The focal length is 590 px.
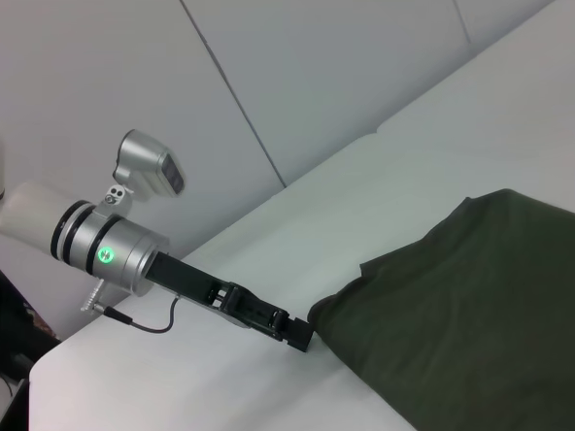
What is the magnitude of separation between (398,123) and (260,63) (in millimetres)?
220

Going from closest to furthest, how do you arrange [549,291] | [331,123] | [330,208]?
[549,291] < [330,208] < [331,123]

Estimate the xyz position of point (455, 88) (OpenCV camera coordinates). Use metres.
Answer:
(0.249, -0.189, 0.876)

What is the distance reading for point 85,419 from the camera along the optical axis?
24.40 inches

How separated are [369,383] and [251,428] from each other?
107mm

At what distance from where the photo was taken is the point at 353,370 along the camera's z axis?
0.470m

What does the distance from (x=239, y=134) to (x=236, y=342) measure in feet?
1.155

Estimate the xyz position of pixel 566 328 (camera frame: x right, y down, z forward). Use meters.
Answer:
(0.191, 0.077, 0.403)

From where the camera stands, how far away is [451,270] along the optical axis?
20.19 inches

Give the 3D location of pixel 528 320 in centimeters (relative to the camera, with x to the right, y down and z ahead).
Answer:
(17.4, 7.6, 42.5)

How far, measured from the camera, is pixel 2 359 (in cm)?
178.6

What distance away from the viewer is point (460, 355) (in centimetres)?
42.7

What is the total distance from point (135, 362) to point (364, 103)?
508mm

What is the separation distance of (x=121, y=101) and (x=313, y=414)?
49.7 cm

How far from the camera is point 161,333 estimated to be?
0.692m

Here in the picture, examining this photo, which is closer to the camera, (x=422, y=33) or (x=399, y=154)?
(x=399, y=154)

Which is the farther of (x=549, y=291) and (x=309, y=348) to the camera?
(x=309, y=348)

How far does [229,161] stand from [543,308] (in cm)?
52.7

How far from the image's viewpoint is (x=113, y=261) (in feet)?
1.495

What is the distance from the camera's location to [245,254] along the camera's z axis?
758 mm

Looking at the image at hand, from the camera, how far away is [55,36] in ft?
2.369

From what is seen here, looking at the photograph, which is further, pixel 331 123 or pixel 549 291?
pixel 331 123

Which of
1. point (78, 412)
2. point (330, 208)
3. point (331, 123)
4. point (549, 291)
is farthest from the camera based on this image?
point (331, 123)
